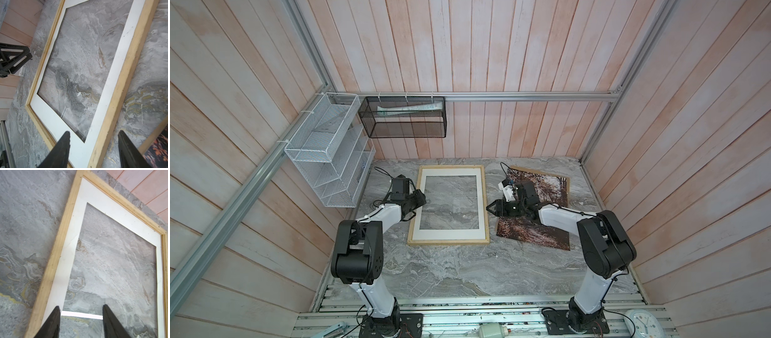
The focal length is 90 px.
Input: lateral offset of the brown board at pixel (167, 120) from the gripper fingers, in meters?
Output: The lateral offset of the brown board at pixel (167, 120) from the gripper fingertips is 0.093 meters right.
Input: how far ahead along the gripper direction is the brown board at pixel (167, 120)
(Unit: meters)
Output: Moving straight along its axis, the tool tip reaches the level of the brown board at pixel (167, 120) after 0.021 meters.
